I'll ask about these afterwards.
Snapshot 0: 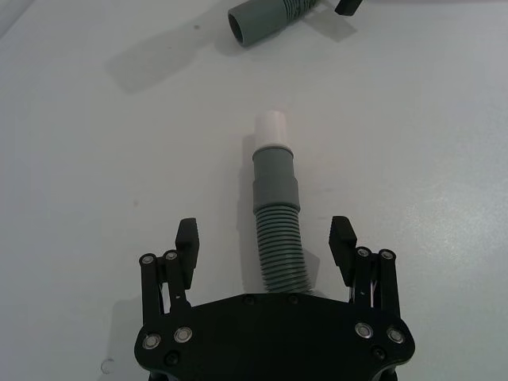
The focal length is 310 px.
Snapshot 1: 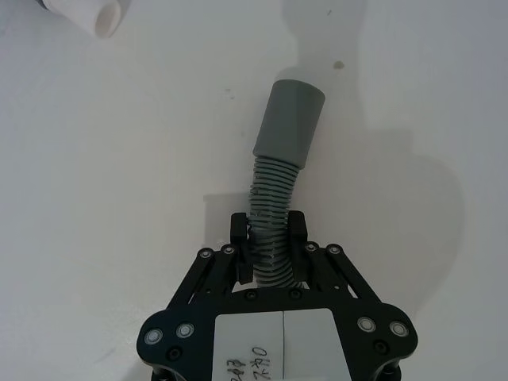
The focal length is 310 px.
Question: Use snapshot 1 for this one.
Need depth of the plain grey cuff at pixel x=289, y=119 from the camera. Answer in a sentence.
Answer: The camera sees the plain grey cuff at pixel x=289, y=119 at a depth of 14.4 cm.

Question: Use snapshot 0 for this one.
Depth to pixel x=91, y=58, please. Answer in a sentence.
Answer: The distance between the camera and pixel x=91, y=58 comes out to 22.2 cm.

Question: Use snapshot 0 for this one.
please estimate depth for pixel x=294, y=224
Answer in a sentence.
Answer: As far as I can tell, pixel x=294, y=224 is 15.6 cm from the camera.

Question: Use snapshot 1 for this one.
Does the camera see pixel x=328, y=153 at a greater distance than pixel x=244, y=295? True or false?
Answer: True

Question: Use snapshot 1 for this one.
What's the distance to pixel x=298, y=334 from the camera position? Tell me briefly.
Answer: In camera coordinates, pixel x=298, y=334 has a depth of 10.1 cm.

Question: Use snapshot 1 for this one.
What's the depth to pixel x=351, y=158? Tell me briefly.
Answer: From the lens, pixel x=351, y=158 is about 15.7 cm away.

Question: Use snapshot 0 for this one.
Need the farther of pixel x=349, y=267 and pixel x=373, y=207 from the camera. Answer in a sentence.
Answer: Measured from the camera, the farther of pixel x=349, y=267 and pixel x=373, y=207 is pixel x=373, y=207.

